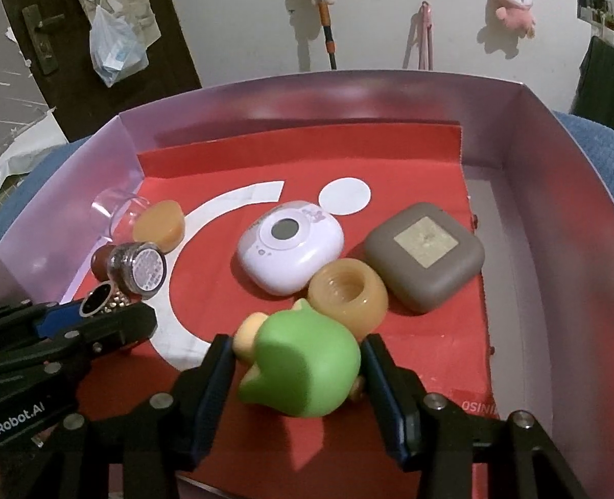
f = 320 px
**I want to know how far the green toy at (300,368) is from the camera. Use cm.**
The camera is 9.3 cm from the green toy at (300,368).

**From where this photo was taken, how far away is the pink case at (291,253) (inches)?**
Roughly 5.6 in.

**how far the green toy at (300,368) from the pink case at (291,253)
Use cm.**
Approximately 6.0 cm.

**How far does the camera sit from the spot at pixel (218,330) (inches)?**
I'd say 5.8 in.

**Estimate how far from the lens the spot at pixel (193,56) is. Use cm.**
Maybe 123.8 cm.

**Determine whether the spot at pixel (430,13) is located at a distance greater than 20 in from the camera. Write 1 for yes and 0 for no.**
1

